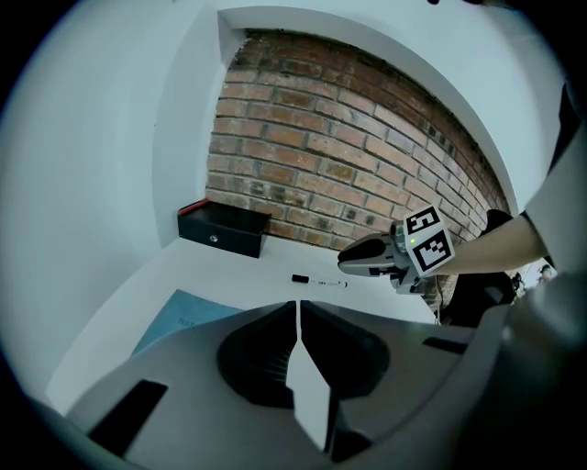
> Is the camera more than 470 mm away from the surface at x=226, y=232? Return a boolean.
False
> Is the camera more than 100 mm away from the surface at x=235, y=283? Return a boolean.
True
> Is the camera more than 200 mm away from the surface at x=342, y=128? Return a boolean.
True
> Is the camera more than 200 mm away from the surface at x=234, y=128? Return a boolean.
True
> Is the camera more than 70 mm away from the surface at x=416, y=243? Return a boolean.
True
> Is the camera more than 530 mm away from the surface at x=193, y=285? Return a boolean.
False
